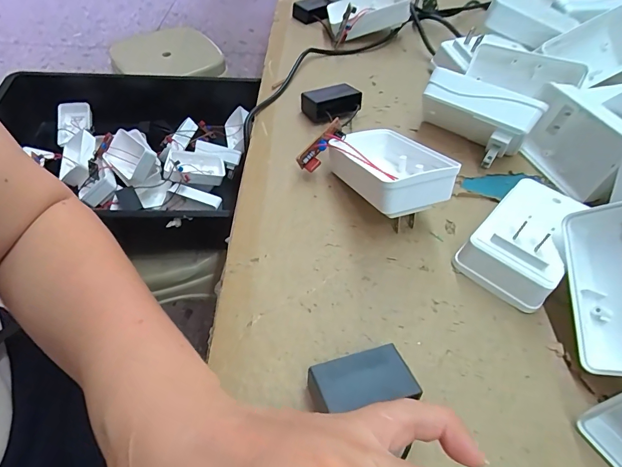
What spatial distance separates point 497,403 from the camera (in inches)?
8.39

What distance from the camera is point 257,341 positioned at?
0.718ft

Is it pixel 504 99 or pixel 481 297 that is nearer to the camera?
pixel 481 297

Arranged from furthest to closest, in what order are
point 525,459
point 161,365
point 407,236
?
point 407,236, point 525,459, point 161,365

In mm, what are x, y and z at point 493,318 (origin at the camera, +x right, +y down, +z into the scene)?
(109, 52, 246)

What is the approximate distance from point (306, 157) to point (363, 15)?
24.5cm

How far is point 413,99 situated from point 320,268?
0.723 feet

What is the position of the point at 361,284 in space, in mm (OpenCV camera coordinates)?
(31, 33, 252)

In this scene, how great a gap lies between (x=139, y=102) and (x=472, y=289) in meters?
0.824

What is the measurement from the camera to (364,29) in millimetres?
465

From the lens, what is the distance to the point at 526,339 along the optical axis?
0.787 feet

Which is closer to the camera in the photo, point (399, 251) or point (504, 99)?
point (399, 251)

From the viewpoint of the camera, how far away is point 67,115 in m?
0.714

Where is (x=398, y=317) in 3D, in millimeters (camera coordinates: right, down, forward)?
(51, 51, 239)

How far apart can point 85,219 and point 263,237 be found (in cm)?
12.0

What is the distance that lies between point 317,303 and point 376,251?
0.196 ft

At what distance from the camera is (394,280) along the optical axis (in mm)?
256

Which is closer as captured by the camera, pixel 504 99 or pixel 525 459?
pixel 525 459

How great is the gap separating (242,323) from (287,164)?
0.144 m

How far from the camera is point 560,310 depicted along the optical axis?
250 millimetres

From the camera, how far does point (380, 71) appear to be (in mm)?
437

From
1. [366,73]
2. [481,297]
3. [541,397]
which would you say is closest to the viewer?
[541,397]

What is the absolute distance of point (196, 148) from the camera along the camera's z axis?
0.669 meters
